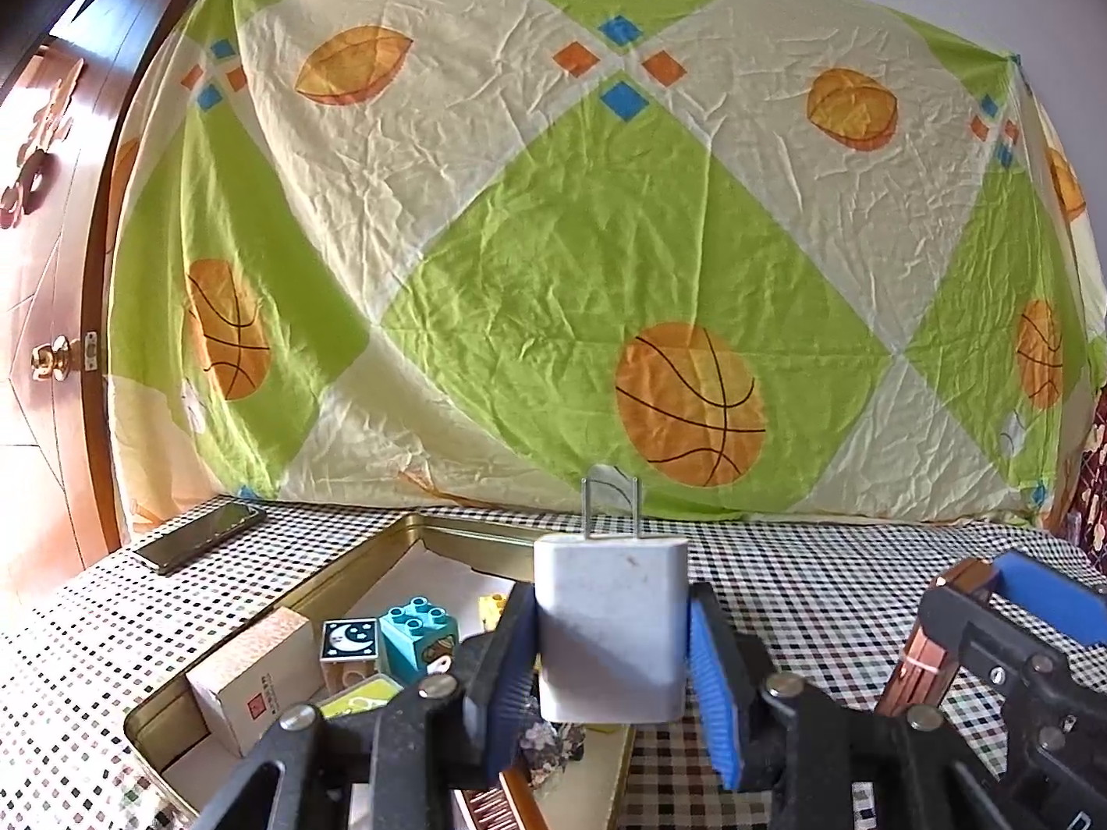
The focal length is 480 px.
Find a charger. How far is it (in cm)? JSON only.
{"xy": [613, 597], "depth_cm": 10.9}
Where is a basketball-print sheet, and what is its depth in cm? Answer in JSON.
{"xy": [466, 221], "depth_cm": 38.3}
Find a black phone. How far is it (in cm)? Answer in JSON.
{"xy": [201, 534], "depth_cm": 34.2}
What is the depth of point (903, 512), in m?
0.509
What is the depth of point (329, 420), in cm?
43.8
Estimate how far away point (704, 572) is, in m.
0.403
